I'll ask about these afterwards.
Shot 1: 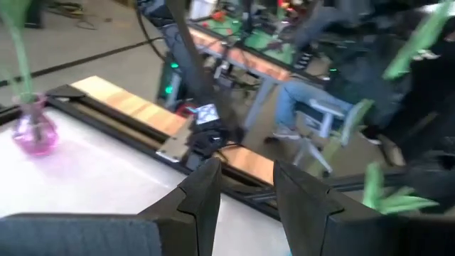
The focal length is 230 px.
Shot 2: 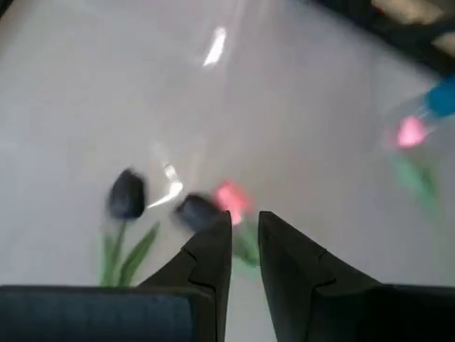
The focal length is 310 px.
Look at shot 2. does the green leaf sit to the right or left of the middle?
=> left
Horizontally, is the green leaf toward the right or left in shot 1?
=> right
